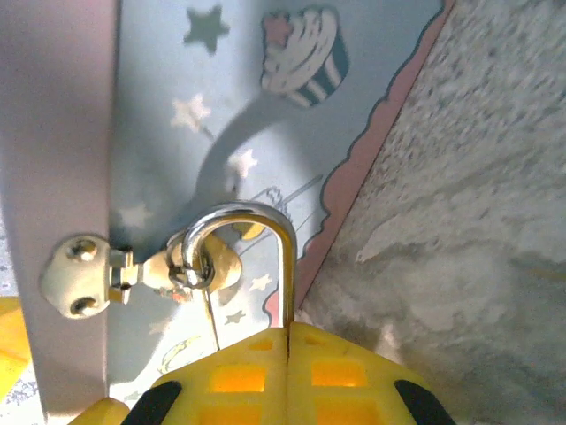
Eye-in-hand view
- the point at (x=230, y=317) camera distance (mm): 101
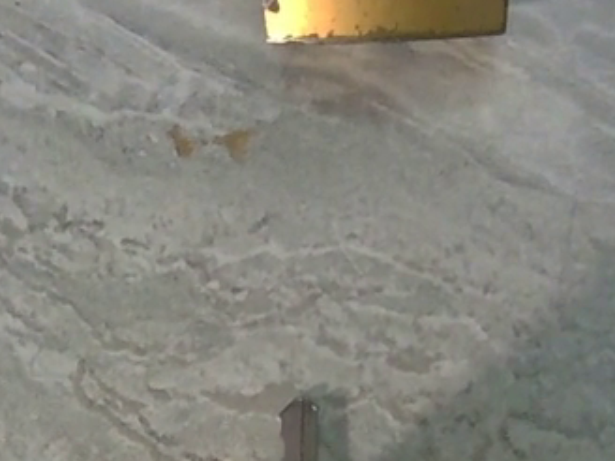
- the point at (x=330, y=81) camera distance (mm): 101
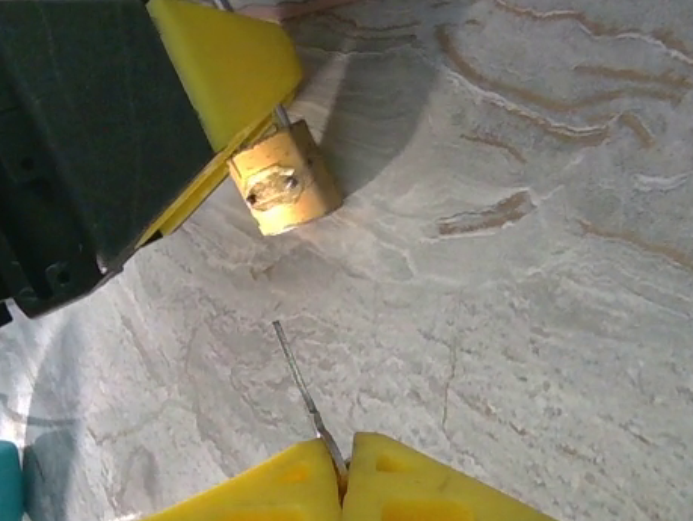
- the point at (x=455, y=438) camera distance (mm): 134
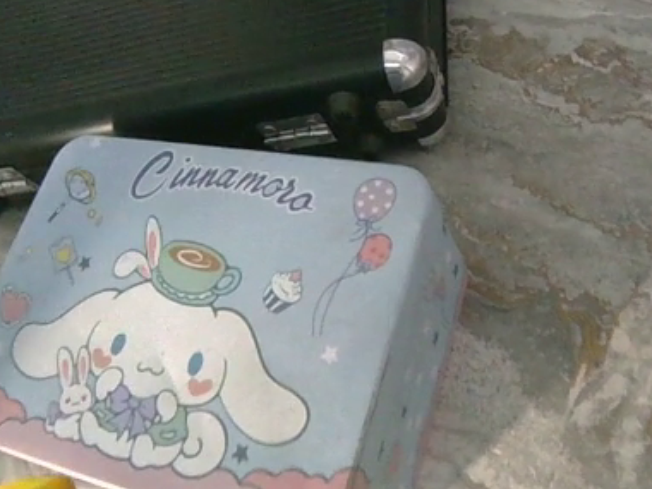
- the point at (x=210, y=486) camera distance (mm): 214
